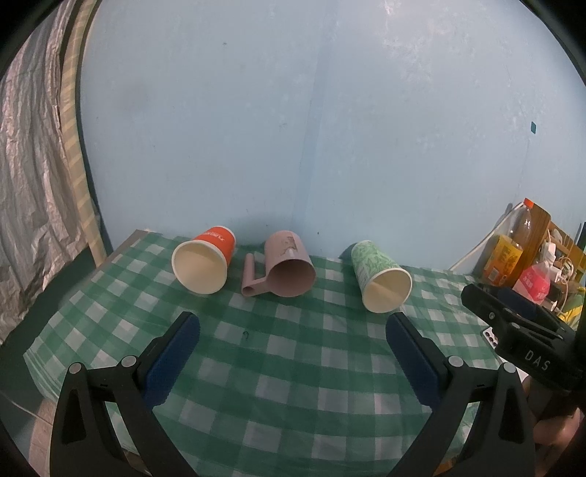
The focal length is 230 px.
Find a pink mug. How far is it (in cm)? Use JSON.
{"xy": [289, 272], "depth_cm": 35.4}
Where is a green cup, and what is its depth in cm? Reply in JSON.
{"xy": [385, 285], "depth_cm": 36.0}
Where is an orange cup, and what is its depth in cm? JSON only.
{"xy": [200, 262], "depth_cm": 31.2}
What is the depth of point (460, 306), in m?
0.371
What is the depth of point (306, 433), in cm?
17.2
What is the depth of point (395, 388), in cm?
22.3
